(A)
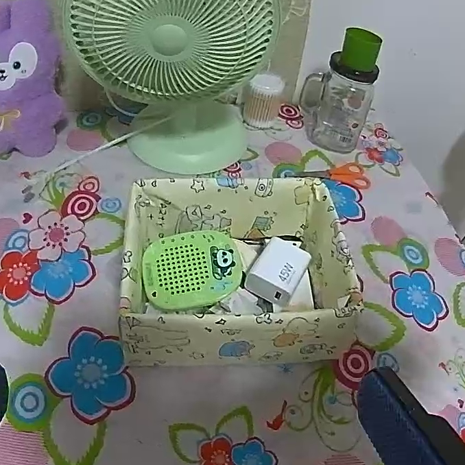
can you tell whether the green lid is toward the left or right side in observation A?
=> right
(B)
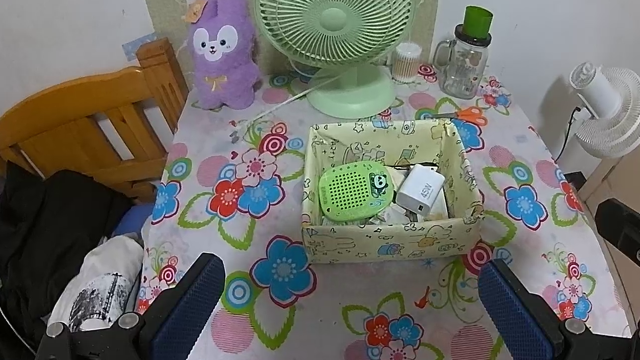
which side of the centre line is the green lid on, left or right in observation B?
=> right
